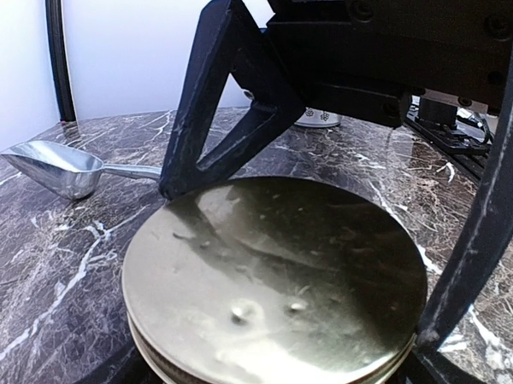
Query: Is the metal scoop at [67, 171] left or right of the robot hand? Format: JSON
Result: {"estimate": "left"}
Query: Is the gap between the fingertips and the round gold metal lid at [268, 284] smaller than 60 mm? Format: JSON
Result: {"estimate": true}
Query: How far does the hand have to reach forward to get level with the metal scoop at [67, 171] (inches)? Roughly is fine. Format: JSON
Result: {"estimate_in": 5}
